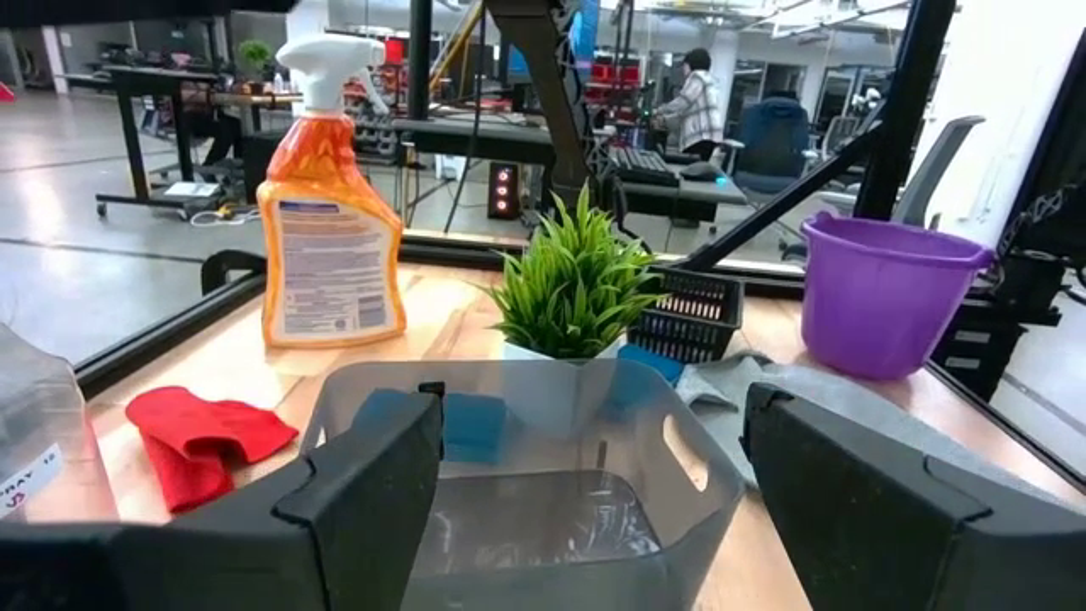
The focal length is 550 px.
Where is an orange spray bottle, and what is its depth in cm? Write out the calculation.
Position in the image: (333, 228)
Edge pixels: (323, 34), (335, 346)
Apparent span = sqrt((335 - 323)^2 + (346 - 34)^2) = 312 px
Physical span: about 26.0 cm
Depth = focal length * physical span / apparent span = 550 * 26.0 / 312 = 45.8 cm
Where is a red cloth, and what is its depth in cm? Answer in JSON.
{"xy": [194, 430], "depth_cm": 32.2}
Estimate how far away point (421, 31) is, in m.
1.19
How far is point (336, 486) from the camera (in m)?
0.07
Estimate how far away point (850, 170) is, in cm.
70.8
